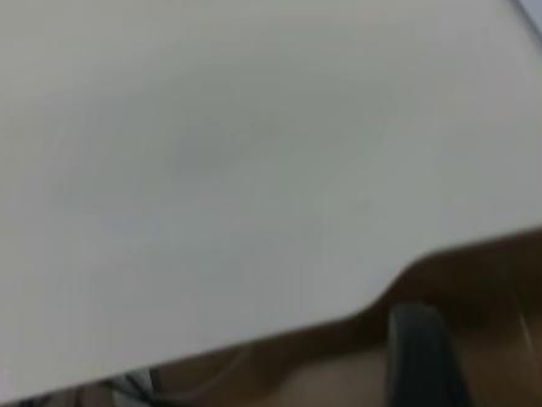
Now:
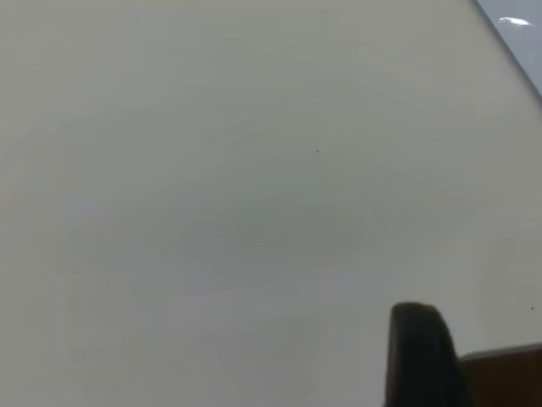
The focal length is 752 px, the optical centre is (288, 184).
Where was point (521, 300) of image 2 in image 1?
[479, 188]
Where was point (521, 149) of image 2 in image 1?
[476, 28]
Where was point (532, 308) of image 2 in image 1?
[490, 196]
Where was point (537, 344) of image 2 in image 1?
[495, 232]
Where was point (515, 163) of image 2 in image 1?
[470, 44]
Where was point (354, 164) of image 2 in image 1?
[301, 57]
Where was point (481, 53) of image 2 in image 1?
out of view
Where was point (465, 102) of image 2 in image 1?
out of view
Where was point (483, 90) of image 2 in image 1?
out of view
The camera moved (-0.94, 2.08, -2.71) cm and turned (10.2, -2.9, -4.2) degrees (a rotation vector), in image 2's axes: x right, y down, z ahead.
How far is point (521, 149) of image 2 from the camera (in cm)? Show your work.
In image 1: (476, 28)
Lens distortion: small
Corrected for the turn = (476, 28) rotated by (-10.2, 2.9, 4.2) degrees = (519, 178)
Shift in y = 178 - 149 = 29 px
Pixels from centre = 178 - 184 = -6 px
Depth = (focal length * move down - pixels from centre * move ahead) / shift = (752 * 2.08 - (-6) * (-2.71)) / 29 = (1564.16 - 16.26) / 29 = 1547.9 / 29 = 53.4 cm
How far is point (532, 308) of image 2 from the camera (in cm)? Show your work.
In image 1: (490, 196)
Lens distortion: small
Corrected for the turn = (490, 196) rotated by (-10.2, 2.9, 4.2) degrees = (530, 350)
Shift in y = 350 - 308 = 42 px
Pixels from centre = 350 - 184 = 166 px
Depth = (focal length * move down - pixels from centre * move ahead) / shift = (752 * 2.08 - 166 * (-2.71)) / 42 = (1564.16 - (-449.86)) / 42 = 2014.02 / 42 = 48.0 cm
